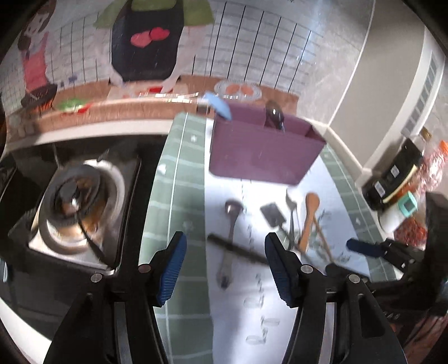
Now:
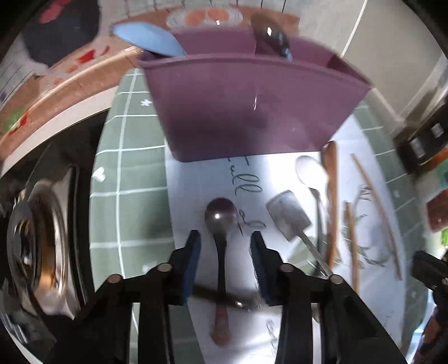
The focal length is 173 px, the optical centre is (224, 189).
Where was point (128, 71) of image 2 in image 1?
[180, 113]
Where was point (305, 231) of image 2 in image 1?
[282, 224]
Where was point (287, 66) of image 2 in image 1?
[276, 133]
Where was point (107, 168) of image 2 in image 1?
[168, 167]
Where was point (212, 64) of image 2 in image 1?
[246, 128]
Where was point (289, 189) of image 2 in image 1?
[275, 202]
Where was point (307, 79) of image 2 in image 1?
[286, 140]
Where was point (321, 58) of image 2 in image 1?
[302, 131]
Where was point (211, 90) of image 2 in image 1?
[243, 139]
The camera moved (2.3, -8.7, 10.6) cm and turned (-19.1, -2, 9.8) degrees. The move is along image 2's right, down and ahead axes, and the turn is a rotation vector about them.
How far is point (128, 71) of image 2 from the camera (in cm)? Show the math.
In image 1: (180, 113)
Lens distortion: too large to triangulate
Depth by eye ≈ 19.8 cm
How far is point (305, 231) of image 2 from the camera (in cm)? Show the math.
In image 1: (282, 224)
Lens distortion: too large to triangulate
Depth by eye ≈ 15.0 cm
